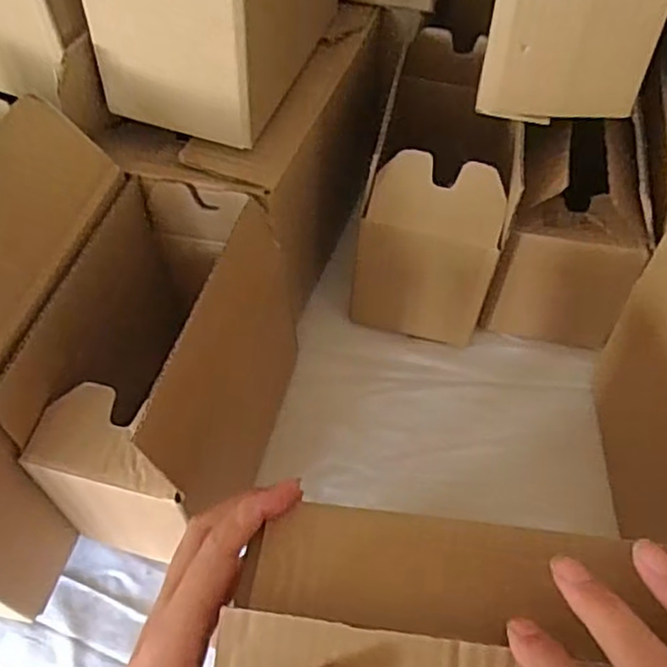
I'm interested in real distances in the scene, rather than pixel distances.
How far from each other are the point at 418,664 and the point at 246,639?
65 millimetres

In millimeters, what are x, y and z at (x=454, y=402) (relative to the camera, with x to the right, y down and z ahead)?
(90, 51, 503)

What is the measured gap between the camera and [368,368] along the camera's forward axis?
0.514 metres

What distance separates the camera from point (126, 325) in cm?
43.4

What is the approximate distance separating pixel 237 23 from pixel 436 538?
0.895ft

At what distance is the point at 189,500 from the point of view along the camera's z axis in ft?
1.095

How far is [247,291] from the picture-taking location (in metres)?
0.396

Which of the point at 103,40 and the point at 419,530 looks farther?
the point at 103,40

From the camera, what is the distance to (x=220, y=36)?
35.8 centimetres

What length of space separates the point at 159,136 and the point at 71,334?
14.5 cm

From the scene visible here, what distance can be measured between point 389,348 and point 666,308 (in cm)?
20.5

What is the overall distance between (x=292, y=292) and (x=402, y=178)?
0.375 feet

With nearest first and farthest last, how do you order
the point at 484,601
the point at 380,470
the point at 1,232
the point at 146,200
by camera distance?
the point at 484,601 < the point at 1,232 < the point at 146,200 < the point at 380,470

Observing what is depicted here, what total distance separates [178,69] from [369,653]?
31.9cm

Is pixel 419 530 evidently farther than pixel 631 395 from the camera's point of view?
No

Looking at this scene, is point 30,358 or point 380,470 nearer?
point 30,358

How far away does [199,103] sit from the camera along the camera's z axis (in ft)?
1.308

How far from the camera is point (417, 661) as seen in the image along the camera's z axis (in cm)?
24.8

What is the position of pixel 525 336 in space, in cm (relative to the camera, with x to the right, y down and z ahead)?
(15.1, 0.3, 53.4)

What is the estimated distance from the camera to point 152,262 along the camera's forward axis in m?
0.446

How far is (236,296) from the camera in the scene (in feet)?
1.258

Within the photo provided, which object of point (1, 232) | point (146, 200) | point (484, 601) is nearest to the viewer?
point (484, 601)

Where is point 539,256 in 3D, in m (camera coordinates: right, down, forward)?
(0.141, -0.053, 0.465)
